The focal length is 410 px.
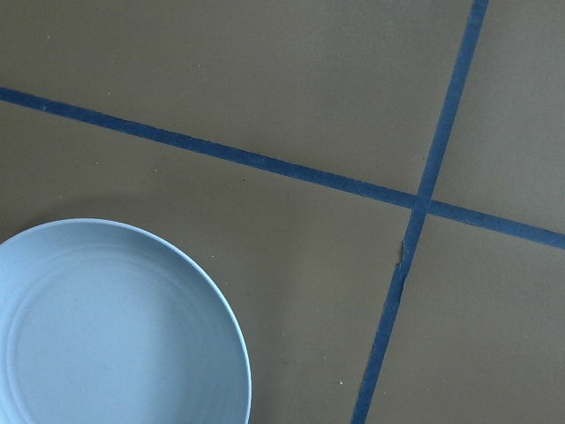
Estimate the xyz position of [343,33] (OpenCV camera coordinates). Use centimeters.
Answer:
(4.2, -12.5, 28.8)

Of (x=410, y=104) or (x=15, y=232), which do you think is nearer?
(x=410, y=104)

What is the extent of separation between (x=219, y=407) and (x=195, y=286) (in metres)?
0.091

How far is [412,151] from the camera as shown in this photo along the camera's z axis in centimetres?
28.8

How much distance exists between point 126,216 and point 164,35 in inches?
5.36

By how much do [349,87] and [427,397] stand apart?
230 mm

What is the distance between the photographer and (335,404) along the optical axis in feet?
0.989

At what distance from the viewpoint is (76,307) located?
30.5cm

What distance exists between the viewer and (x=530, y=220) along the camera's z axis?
11.21 inches

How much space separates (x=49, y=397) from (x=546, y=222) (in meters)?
0.386

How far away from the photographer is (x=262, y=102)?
29.4 centimetres

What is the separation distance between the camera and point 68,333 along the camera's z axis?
0.307 metres

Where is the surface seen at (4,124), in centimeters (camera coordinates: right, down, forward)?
(-21.2, -6.5, 30.9)

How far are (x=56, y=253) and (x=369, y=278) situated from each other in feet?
0.742

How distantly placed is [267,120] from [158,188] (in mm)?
95

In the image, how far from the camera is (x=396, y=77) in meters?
0.286

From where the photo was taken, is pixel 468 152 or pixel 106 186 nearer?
pixel 468 152

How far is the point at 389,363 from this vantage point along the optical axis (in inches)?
11.68

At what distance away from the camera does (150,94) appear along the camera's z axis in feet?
0.985

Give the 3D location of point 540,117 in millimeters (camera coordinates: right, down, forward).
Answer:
(177, -64, 281)
